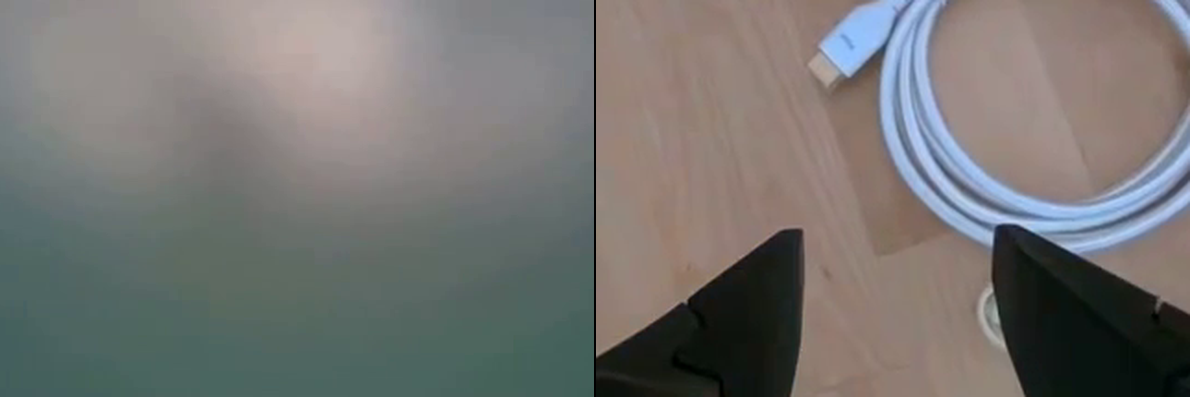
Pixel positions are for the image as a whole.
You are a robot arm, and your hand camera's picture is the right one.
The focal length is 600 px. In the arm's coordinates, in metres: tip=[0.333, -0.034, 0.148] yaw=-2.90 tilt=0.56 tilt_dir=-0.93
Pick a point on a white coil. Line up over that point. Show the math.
White coil: pixel (1067, 61)
Where the gripper would land: (946, 242)
Error right in the picture ≈ 0.052 m
Error up in the picture ≈ 0.074 m
Picture right, in the arm's axes = (cos(yaw), sin(yaw)) = (cos(-2.90), sin(-2.90)) = (-0.971, -0.239)
Picture up, in the arm's axes = (-sin(yaw), cos(yaw)) = (0.239, -0.971)
Move = error right * picture right + error up * picture up = 0.052 * (-0.971, -0.239) + 0.074 * (0.239, -0.971) = (-0.033, -0.084) m
Goal = tip + move = (0.333, -0.034) + (-0.033, -0.084) = (0.300, -0.118) m
Distance to move = sqrt((-0.033)^2 + (-0.084)^2) = 0.090 m
Lined up already (within 0.02 m)? 0.090 >= 0.02, so no
